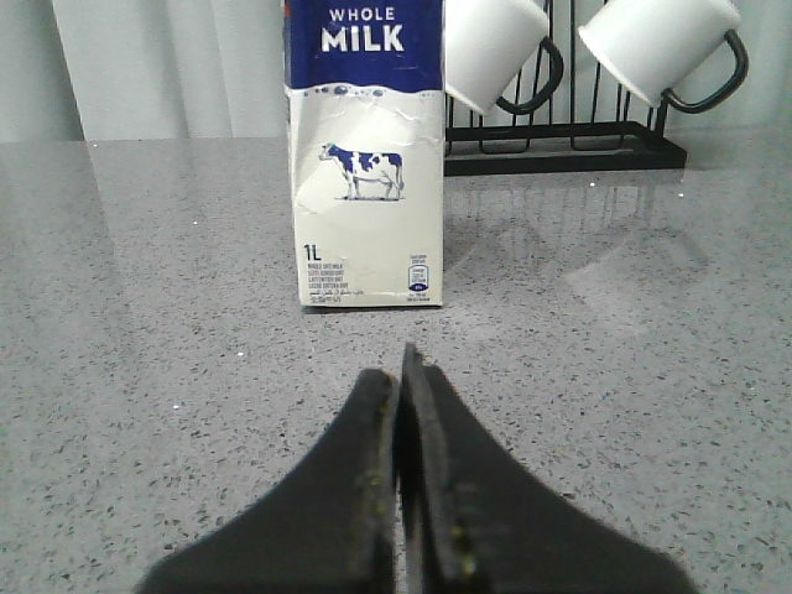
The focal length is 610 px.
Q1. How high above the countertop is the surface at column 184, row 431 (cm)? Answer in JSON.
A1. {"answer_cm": 0}

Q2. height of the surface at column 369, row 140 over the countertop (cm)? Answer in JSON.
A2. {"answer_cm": 9}

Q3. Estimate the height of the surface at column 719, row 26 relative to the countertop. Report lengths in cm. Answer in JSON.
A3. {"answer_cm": 12}

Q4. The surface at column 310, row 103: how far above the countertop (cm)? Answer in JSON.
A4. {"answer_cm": 11}

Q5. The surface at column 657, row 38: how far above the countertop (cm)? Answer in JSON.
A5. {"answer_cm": 11}

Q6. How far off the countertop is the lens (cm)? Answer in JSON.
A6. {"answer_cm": 16}

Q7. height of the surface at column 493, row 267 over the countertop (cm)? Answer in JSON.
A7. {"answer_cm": 0}

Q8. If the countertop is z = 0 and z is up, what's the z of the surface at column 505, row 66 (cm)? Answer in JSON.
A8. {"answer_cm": 9}

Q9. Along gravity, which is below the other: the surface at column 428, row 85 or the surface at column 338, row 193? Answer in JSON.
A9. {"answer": "surface at column 338, row 193"}

